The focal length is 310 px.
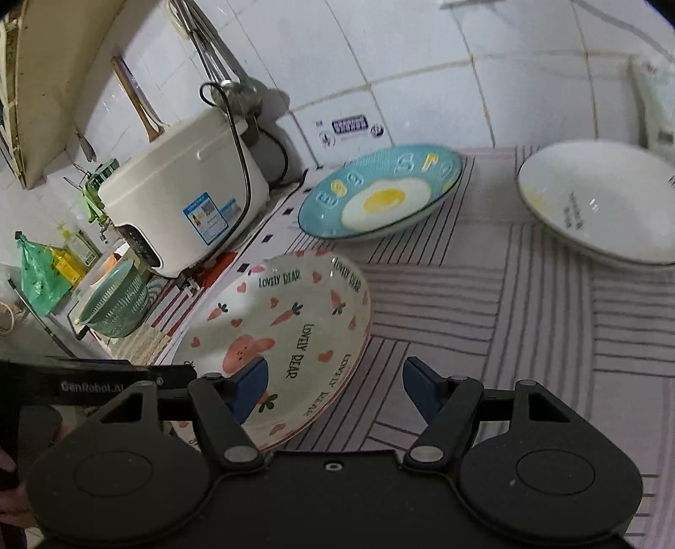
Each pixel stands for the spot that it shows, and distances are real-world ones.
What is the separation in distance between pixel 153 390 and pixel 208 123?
0.429m

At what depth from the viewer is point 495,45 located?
0.247 m

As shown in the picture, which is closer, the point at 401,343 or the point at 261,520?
the point at 261,520

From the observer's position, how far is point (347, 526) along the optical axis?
3.9cm

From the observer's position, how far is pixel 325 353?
0.688ft

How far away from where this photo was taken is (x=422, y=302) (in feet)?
0.702

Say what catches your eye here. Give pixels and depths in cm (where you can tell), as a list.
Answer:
- white bowl [603,203]
- cooker [186,199]: 37.9 cm
- blue plate [380,194]: 35.5 cm

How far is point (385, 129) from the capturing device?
16.09 inches

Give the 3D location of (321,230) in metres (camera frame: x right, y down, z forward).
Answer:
(-0.013, -0.063, 0.326)

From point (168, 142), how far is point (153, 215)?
102 mm

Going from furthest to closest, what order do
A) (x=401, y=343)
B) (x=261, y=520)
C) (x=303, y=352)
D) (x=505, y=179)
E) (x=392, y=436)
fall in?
(x=505, y=179) > (x=303, y=352) > (x=401, y=343) > (x=392, y=436) > (x=261, y=520)

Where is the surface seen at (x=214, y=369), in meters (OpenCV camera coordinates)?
(-0.105, 0.070, 0.257)

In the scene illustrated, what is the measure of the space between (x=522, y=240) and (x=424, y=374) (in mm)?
169

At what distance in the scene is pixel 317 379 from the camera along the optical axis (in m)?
0.193

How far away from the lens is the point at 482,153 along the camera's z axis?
335 mm

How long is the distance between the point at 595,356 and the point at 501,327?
0.064 meters

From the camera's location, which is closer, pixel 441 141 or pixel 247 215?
pixel 441 141

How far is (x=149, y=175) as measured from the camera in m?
0.338
